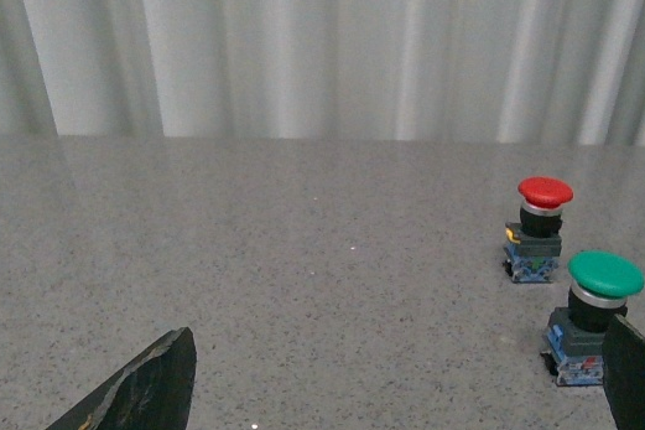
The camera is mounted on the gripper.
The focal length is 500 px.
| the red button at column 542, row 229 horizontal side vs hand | right |
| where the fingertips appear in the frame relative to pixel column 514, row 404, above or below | above |
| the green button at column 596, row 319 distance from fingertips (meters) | 0.21 |
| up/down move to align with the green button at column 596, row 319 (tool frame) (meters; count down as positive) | 0.11 |
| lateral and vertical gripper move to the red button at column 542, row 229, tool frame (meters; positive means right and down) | [0.13, 0.11] |
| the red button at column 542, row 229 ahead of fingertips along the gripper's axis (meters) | 0.24 |
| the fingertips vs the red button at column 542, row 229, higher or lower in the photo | lower |
